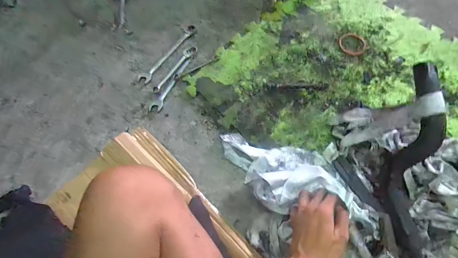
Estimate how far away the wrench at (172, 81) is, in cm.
65.1
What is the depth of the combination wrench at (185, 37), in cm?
67.7
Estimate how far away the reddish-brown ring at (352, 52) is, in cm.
66.9
